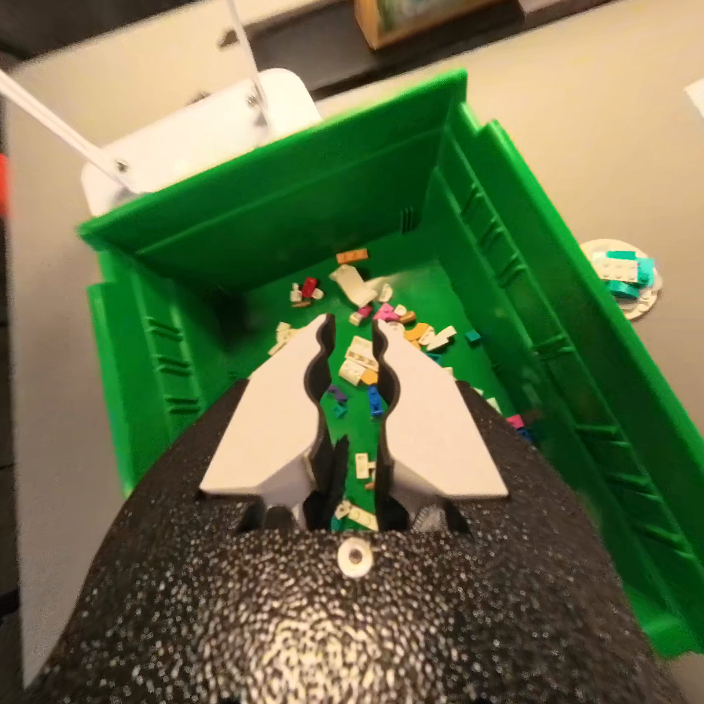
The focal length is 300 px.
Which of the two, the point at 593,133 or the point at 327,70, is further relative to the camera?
the point at 327,70

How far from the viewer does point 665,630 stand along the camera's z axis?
137mm

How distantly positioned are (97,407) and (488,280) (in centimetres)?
30.9

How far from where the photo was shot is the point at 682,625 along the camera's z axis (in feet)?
0.445

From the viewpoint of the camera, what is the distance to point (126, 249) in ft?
0.553

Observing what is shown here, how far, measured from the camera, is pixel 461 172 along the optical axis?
0.172 metres

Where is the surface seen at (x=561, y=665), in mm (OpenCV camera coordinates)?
(28, 42, 39)

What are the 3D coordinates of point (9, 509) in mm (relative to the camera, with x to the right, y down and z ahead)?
(-1138, 522, 981)

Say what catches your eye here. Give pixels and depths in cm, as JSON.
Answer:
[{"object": "green bin", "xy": [266, 213], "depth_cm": 18.2}]

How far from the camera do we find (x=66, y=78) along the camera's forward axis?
0.318 m

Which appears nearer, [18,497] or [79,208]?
[18,497]

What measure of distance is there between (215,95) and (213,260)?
0.211 meters

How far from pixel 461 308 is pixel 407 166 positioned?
104 mm

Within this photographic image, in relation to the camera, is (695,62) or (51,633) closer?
(51,633)

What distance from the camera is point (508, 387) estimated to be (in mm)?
205

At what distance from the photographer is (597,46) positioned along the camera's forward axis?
10.27 inches

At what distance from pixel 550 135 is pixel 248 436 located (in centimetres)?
33.1

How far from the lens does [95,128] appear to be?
11.78 inches
